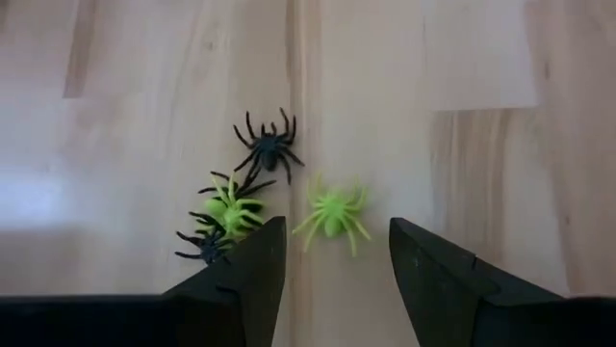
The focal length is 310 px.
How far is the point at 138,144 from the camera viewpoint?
14.3cm

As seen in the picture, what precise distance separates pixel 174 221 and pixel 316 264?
63 millimetres

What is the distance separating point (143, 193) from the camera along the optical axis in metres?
0.137

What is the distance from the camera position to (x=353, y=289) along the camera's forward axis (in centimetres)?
11.7

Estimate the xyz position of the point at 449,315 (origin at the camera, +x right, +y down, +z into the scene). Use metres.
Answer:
(0.031, 0.031, 0.069)

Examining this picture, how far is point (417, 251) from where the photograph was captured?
0.083 meters

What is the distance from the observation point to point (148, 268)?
0.130m

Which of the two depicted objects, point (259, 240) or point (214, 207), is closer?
point (259, 240)

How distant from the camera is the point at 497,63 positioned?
0.128 metres

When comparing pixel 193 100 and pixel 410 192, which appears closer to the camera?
pixel 410 192

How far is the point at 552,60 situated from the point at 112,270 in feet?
0.665

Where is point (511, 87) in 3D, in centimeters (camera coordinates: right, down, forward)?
(8.1, -3.6, 12.5)

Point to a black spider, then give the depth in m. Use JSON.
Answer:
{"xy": [268, 147], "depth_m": 0.132}

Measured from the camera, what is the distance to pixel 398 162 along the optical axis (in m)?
0.125

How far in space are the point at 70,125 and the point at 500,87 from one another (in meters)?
0.196

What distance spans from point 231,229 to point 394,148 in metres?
0.073

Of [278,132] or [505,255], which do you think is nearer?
[505,255]

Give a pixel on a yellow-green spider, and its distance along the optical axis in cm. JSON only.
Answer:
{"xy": [334, 214], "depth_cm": 12.2}

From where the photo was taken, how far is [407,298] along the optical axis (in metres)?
0.091
